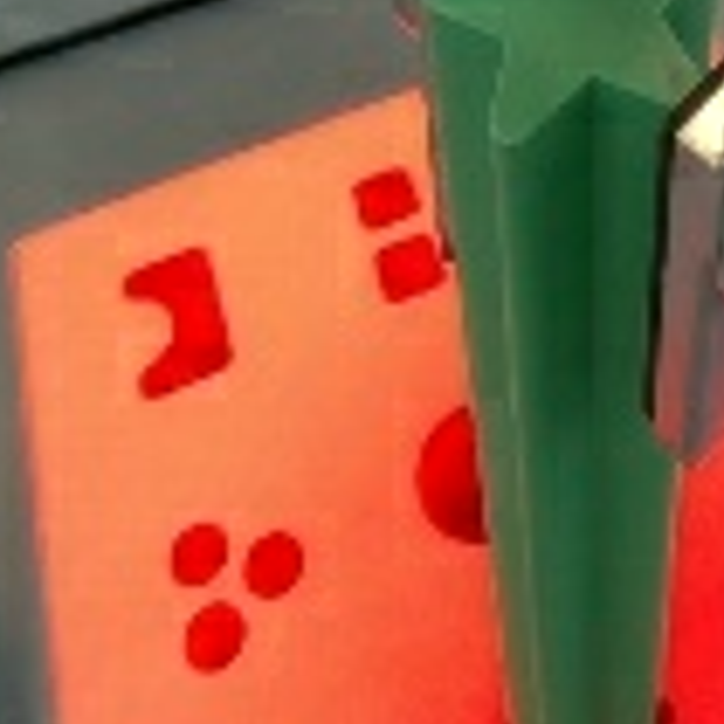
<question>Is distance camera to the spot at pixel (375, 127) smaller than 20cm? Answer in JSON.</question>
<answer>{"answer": false}</answer>
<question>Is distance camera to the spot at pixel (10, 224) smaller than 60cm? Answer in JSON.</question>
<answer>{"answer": true}</answer>
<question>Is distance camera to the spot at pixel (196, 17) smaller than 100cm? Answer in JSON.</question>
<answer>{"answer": true}</answer>
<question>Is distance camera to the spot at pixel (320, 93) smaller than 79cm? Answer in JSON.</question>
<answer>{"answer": true}</answer>
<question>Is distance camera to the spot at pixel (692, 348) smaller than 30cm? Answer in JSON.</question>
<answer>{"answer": true}</answer>
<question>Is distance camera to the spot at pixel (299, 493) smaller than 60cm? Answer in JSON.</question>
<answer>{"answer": true}</answer>
